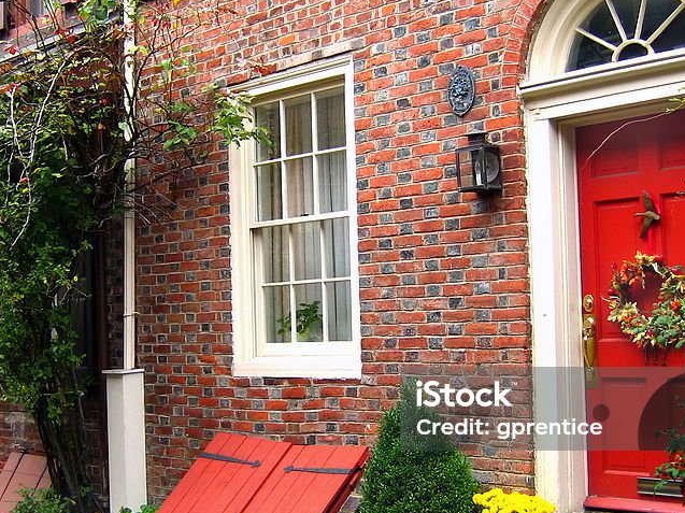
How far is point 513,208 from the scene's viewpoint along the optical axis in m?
5.93

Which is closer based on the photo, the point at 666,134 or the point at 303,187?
the point at 666,134

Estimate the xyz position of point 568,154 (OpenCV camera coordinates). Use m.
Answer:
(1.30, -0.59, 6.01)

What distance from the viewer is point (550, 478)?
580cm

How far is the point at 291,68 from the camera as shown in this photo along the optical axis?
7167mm

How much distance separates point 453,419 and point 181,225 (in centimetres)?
290

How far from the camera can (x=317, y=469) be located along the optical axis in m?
6.54

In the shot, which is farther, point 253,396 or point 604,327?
point 253,396

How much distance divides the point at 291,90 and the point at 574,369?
2837 millimetres

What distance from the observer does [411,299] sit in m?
6.38

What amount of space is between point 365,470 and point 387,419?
387 millimetres

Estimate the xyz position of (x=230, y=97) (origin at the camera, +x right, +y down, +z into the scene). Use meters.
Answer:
(-0.82, -1.17, 7.53)

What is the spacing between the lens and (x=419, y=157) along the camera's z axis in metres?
6.38

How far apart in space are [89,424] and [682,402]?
17.1 feet

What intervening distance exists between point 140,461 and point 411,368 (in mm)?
2713

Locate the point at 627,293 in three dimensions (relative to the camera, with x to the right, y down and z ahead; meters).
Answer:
(1.58, 0.20, 5.79)

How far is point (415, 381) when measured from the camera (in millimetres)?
6132

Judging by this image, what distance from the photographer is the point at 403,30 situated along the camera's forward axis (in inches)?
257

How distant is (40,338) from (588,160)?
4.13 meters

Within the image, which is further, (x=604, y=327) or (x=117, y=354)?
(x=117, y=354)

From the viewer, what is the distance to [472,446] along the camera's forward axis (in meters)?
6.07
